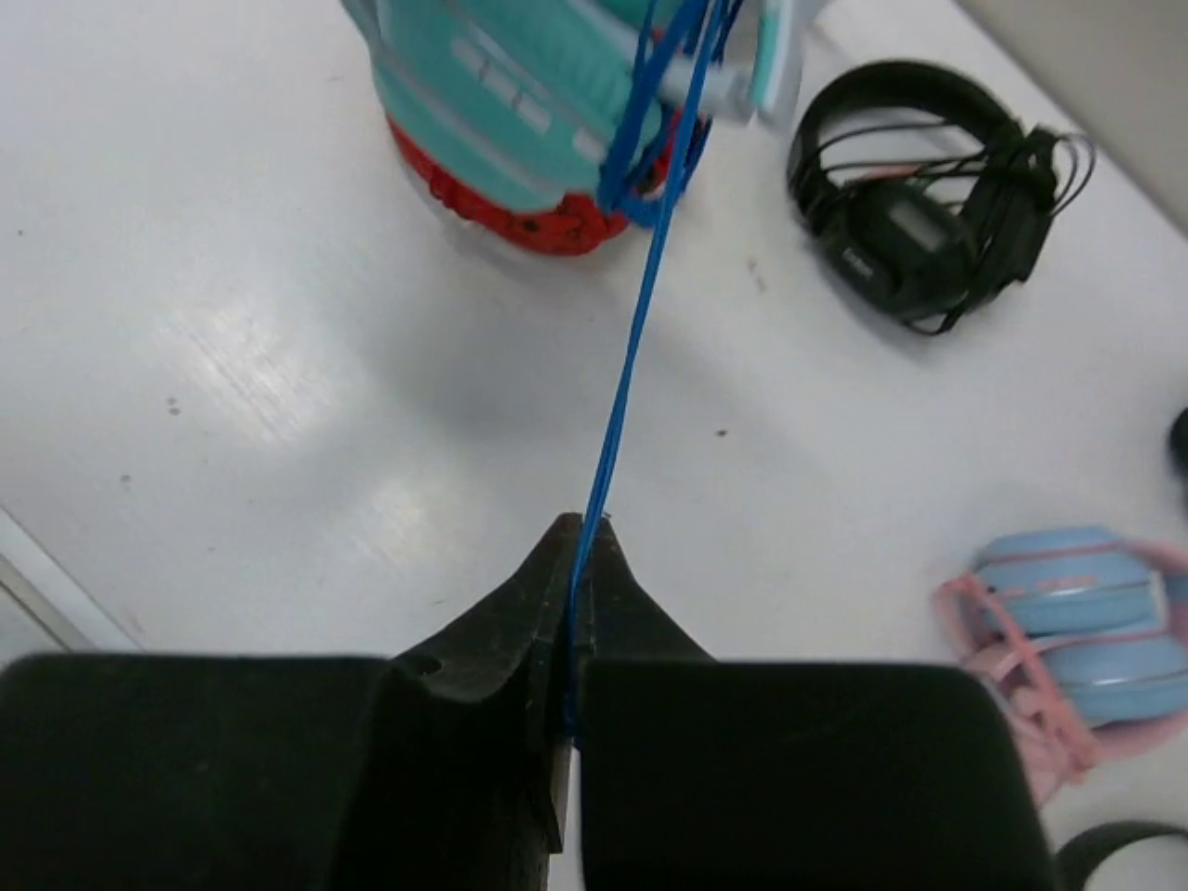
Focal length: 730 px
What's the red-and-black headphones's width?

16.5 centimeters.

